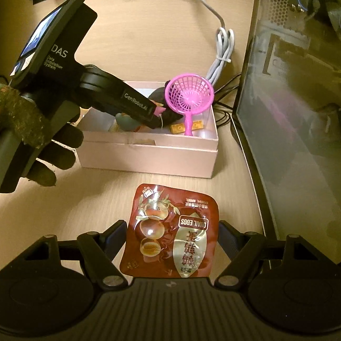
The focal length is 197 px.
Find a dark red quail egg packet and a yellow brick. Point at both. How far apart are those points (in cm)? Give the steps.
Dark red quail egg packet: at (171, 231), depth ≈ 12.1 cm
Yellow brick: at (177, 128), depth ≈ 33.8 cm
Offset across the image ≈ 12.3 cm
Depth offset = 33.8 − 12.1 = 21.7 cm
Straight-line distance = √(offset across the image² + depth offset²) = √(12.3² + 21.7²) = 24.9 cm
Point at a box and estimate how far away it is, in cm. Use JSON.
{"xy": [147, 157], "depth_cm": 26.0}
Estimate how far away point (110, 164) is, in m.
0.27
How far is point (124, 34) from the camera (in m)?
0.33
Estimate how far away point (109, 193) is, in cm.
25.3
